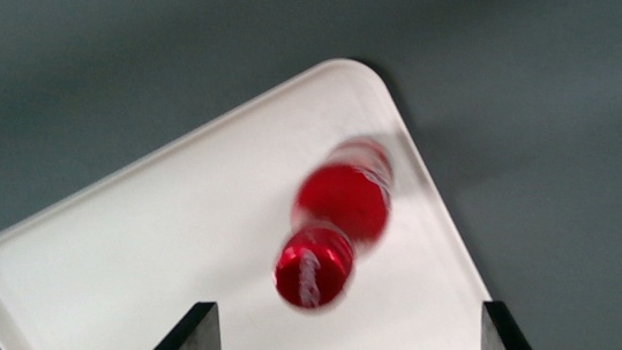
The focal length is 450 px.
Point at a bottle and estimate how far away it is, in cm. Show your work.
Pixel: (341, 208)
Endpoints: (296, 196), (369, 248)
Size in the image = √((369 − 296)² + (248 − 196)²) = 90 px
Physical size ≈ 4.9 cm
Depth = focal length × physical size ÷ size in the image = 450 × 4.9 ÷ 90 = 24.5 cm
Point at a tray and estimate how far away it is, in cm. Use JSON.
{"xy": [185, 226], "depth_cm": 33.8}
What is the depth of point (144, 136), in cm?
32.7
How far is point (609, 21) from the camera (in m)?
0.304
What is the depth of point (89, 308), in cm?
35.3
